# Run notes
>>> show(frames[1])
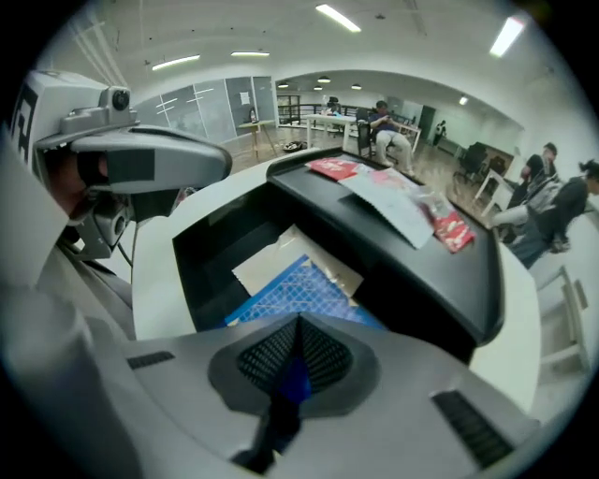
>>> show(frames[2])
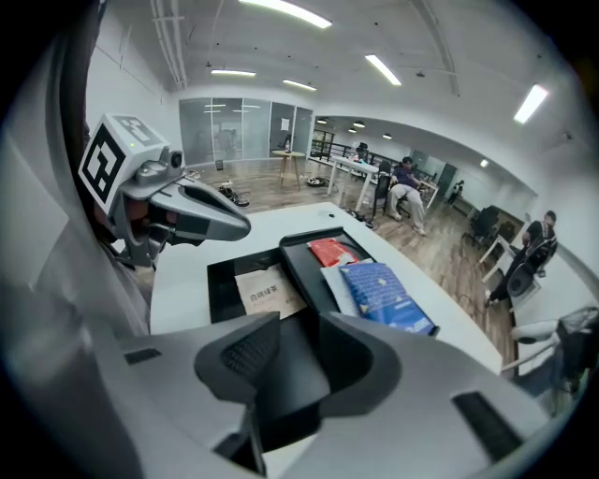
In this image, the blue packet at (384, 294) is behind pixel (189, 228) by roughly 4.2 centimeters.
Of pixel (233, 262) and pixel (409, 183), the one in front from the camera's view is pixel (233, 262).
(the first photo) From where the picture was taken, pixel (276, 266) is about 14.1 centimeters away.
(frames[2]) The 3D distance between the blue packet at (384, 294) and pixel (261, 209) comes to 204.9 centimeters.
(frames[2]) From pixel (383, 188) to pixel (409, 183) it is 73.8 centimeters.
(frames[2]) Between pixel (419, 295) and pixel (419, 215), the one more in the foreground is pixel (419, 295).
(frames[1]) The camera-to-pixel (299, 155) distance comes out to 16.3 centimeters.
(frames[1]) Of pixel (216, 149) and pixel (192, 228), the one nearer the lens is pixel (216, 149).
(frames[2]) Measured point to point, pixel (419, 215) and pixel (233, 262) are 293.6 centimeters apart.
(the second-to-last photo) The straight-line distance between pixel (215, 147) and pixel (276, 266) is 11.4 centimeters.
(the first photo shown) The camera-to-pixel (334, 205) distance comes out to 11.3 centimeters.
